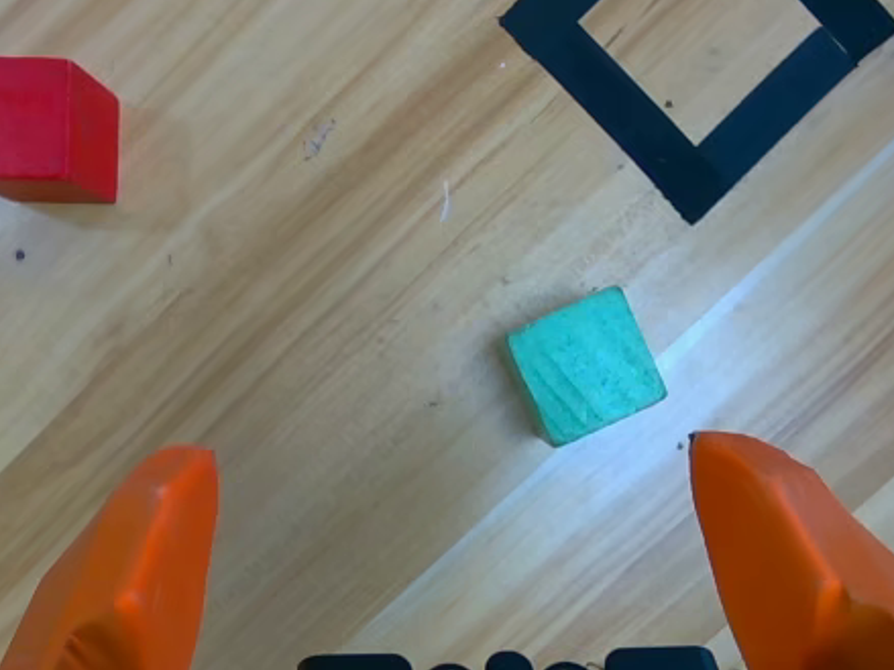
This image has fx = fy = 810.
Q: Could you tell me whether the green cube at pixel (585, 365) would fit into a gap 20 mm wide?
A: No
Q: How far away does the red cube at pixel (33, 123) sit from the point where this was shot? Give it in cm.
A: Approximately 26.0 cm
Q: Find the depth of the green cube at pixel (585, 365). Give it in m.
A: Approximately 0.256 m
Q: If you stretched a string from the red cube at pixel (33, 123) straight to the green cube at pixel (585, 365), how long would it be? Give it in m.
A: Approximately 0.196 m
